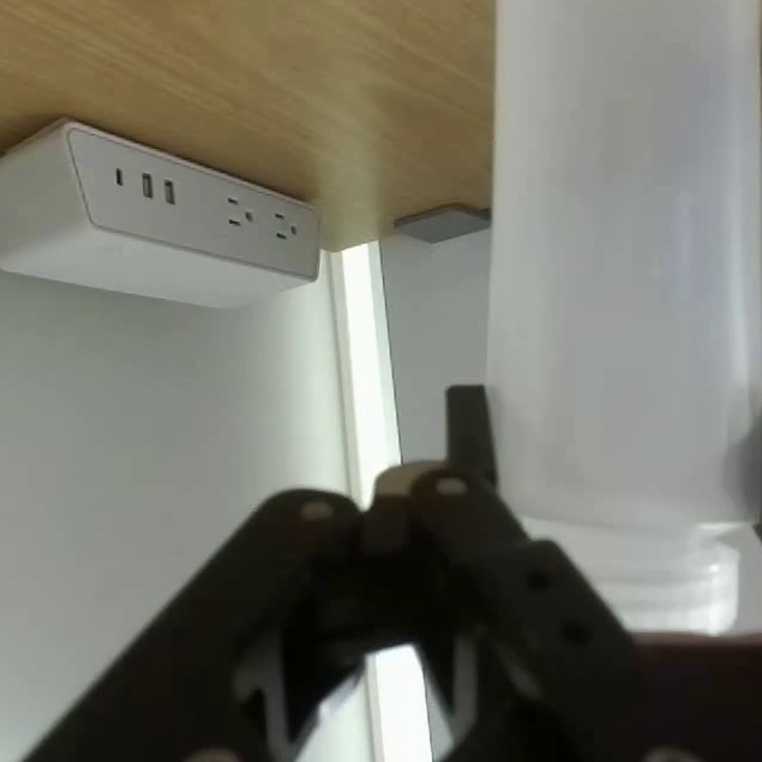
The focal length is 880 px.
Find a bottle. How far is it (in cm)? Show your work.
Location: (628, 210)
Edge pixels: (491, 265), (761, 265)
Apparent size = 761 − 491 = 270 px
Real size ≈ 4.6 cm
Depth = focal length × real size / apparent size = 880 × 4.6 / 270 = 15.0 cm
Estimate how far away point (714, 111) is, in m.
0.146
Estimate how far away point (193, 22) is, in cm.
35.0
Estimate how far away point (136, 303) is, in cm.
57.3
